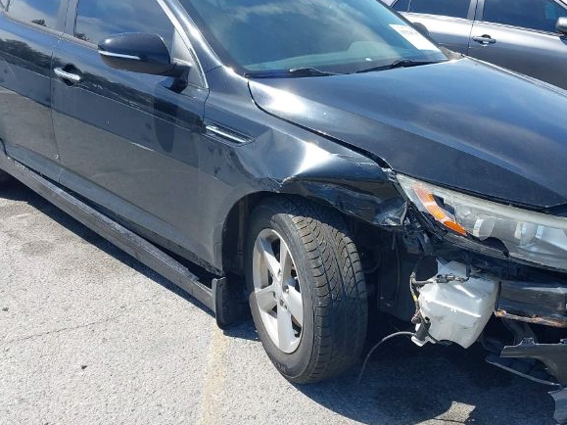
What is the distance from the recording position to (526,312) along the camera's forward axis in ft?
7.27

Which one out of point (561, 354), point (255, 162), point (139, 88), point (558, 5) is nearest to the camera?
point (561, 354)

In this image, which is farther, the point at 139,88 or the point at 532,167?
the point at 139,88

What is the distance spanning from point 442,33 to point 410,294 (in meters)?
5.11

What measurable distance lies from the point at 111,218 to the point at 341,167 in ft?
5.46

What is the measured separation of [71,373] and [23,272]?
1108 millimetres

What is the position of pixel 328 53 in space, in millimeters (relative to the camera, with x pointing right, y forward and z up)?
(217, 3216, 766)

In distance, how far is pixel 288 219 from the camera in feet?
8.43

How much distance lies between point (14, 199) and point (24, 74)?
4.10ft

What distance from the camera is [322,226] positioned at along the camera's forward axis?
2525 mm

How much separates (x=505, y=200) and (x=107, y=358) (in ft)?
6.08

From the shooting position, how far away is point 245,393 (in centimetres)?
282

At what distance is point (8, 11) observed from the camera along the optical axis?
432cm

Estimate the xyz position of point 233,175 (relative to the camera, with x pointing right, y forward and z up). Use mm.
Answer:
(-200, 2739, 149)

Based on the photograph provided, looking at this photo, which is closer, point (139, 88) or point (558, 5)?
point (139, 88)

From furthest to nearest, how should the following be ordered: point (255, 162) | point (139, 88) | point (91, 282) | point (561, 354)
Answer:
point (91, 282) > point (139, 88) > point (255, 162) > point (561, 354)

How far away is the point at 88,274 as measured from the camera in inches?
150

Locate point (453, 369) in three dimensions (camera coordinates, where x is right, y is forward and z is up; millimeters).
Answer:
(747, 2944, -688)

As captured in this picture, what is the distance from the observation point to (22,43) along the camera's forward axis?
4012 millimetres

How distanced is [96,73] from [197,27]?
2.26ft

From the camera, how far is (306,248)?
2.50m

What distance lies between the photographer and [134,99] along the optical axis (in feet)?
10.5
